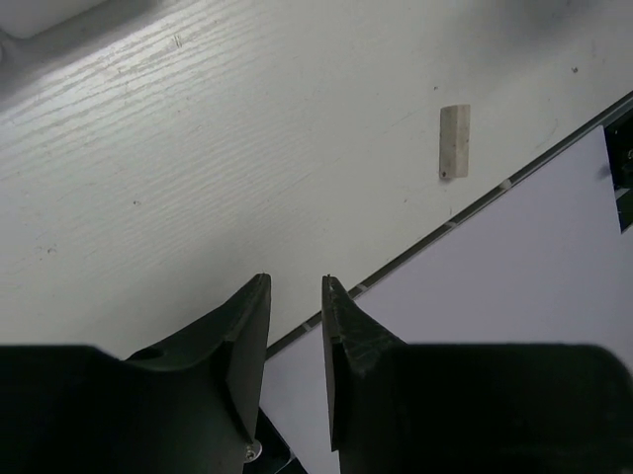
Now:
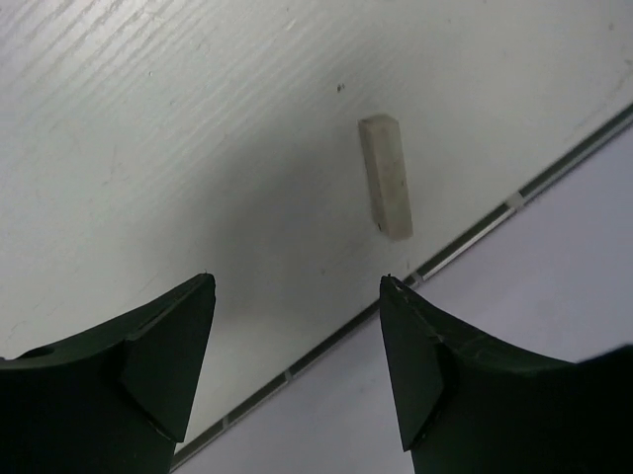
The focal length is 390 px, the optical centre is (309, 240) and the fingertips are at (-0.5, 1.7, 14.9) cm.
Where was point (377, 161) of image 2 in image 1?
[457, 124]
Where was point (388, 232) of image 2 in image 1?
[454, 171]
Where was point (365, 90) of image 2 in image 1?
[451, 88]
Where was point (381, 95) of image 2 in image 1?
[462, 90]
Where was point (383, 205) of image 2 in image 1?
[455, 152]
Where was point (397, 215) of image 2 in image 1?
[462, 160]
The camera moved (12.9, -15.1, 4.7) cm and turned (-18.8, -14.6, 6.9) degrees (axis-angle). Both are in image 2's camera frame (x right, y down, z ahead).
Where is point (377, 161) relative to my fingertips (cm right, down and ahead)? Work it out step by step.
In image 1: (457, 124)
Lens distortion: small
With the camera's turn undone = (457, 124) rotated by (18.8, 14.6, -6.9) degrees = (603, -106)
Disparity in y = -106 − 161 = -267 px
Pixels from centre = -106 − 240 = -346 px
Depth = (focal length × move down − pixels from centre × move ahead) ÷ disparity = (390 × (-15.1) − (-346) × 4.7) ÷ (-267) = (-5889 − (-1626.2)) ÷ (-267) = -4262.8 ÷ (-267) = 16.0 cm
Right of the camera = (x − centre x) × depth ÷ focal length = (377 − 309) × 16.0 ÷ 390 = 2.8 cm
Down from the camera = (y − centre y) × depth ÷ focal length = (161 − 240) × 16.0 ÷ 390 = -3.2 cm
Offset = (right, down, depth) − fingertips = (2.8, -3.2, 16.0) − (-0.5, 1.7, 14.9) = (3.3, -4.9, 1.1) cm
Between the fingers? no
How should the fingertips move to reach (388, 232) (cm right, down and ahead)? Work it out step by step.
In image 1: (454, 171)
Lens distortion: small
With the camera's turn undone = (454, 171) rotated by (18.8, 14.6, -6.9) degrees = (594, -30)
Disparity in y = -30 − 232 = -262 px
Pixels from centre = -30 − 240 = -270 px
Depth = (focal length × move down − pixels from centre × move ahead) ÷ disparity = (390 × (-15.1) − (-270) × 4.7) ÷ (-262) = (-5889 − (-1269)) ÷ (-262) = -4620 ÷ (-262) = 17.6 cm
Right of the camera = (x − centre x) × depth ÷ focal length = (388 − 309) × 17.6 ÷ 390 = 3.6 cm
Down from the camera = (y − centre y) × depth ÷ focal length = (232 − 240) × 17.6 ÷ 390 = -0.4 cm
Offset = (right, down, depth) − fingertips = (3.6, -0.4, 17.6) − (-0.5, 1.7, 14.9) = (4.1, -2.1, 2.7) cm
Between the fingers? no
